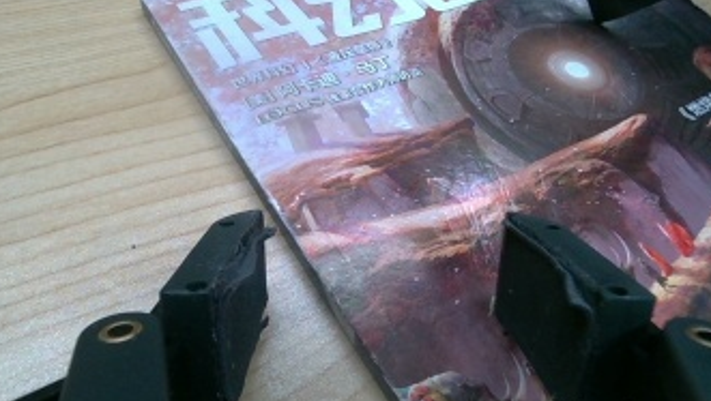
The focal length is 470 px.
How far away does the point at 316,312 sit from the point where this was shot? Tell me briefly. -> The range from the camera to the point at 316,312 is 10.8cm.
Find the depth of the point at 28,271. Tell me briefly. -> Relative to the camera, the point at 28,271 sits at a depth of 10.3cm.
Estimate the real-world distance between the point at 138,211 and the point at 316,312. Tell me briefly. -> The Euclidean distance from the point at 138,211 to the point at 316,312 measures 5.3cm.
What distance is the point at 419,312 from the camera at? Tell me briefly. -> The depth of the point at 419,312 is 10.7cm.
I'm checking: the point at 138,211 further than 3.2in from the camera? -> Yes
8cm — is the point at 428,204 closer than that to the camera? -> No
